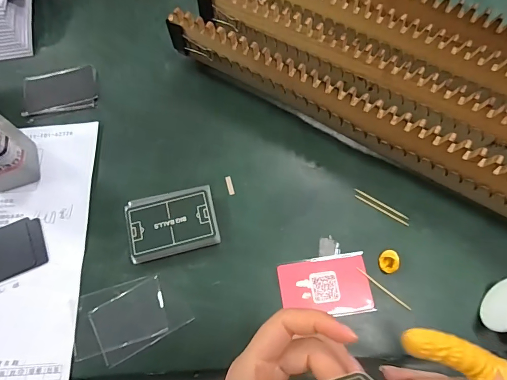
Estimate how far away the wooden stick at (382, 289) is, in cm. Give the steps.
Endpoints: (356, 267), (410, 310)
True size ≈ 6.6 cm
Size in the image = √((410 - 356)² + (310 - 267)²) = 69 px
Focal length ≈ 350 px
Distance = focal length · true size / size in the image = 350 · 6.6 / 69 = 33.5 cm
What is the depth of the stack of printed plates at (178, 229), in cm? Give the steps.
Endpoints: (127, 233), (215, 215)
True size ≈ 9.3 cm
Size in the image = √((215 - 127)² + (233 - 215)²) = 90 px
Distance = focal length · true size / size in the image = 350 · 9.3 / 90 = 36.2 cm
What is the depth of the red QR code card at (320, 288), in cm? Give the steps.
Endpoints: (280, 294), (368, 281)
True size ≈ 8.7 cm
Size in the image = √((368 - 280)² + (294 - 281)²) = 89 px
Distance = focal length · true size / size in the image = 350 · 8.7 / 89 = 34.2 cm
